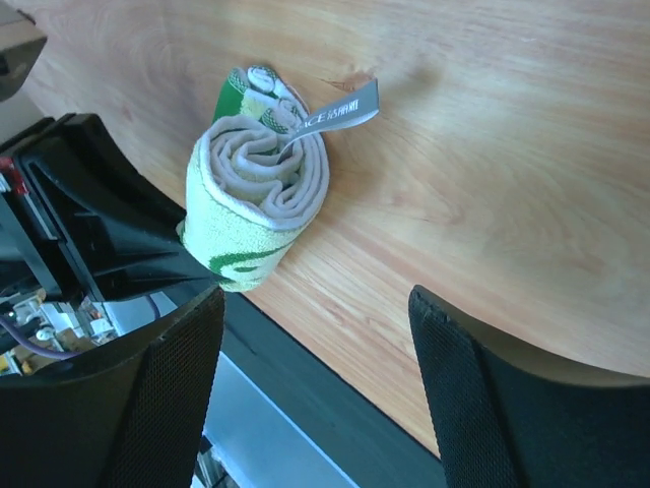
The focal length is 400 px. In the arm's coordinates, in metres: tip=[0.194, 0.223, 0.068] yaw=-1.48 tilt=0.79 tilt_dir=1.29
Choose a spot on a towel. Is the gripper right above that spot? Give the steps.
Towel: pixel (251, 202)
Where the gripper would land: (401, 235)
Gap right in the picture ≈ -0.044 m
Gap up in the picture ≈ 0.020 m
Picture right, in the arm's axes = (cos(yaw), sin(yaw)) = (cos(-1.48), sin(-1.48)) = (0.091, -0.996)
Picture up, in the arm's axes = (-sin(yaw), cos(yaw)) = (0.996, 0.091)
Move = gap right × picture right + gap up × picture up = -0.044 × (0.091, -0.996) + 0.020 × (0.996, 0.091) = (0.016, 0.046) m
Goal = tip + move = (0.194, 0.223) + (0.016, 0.046) = (0.210, 0.269) m
Length of the move = √(0.016² + 0.046²) = 0.049 m
Lined up (within 0.02 m)? 0.049 ≥ 0.02, so no
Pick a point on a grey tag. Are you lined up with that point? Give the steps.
Grey tag: pixel (355, 109)
Where the gripper would land: (401, 235)
Gap right in the picture ≈ -0.009 m
Gap up in the picture ≈ 0.061 m
Picture right, in the arm's axes = (cos(yaw), sin(yaw)) = (cos(-1.48), sin(-1.48)) = (0.091, -0.996)
Picture up, in the arm's axes = (-sin(yaw), cos(yaw)) = (0.996, 0.091)
Move = gap right × picture right + gap up × picture up = -0.009 × (0.091, -0.996) + 0.061 × (0.996, 0.091) = (0.060, 0.015) m
Goal = tip + move = (0.194, 0.223) + (0.060, 0.015) = (0.254, 0.238) m
Length of the move = √(0.060² + 0.015²) = 0.062 m
Lined up (within 0.02 m)? 0.062 ≥ 0.02, so no
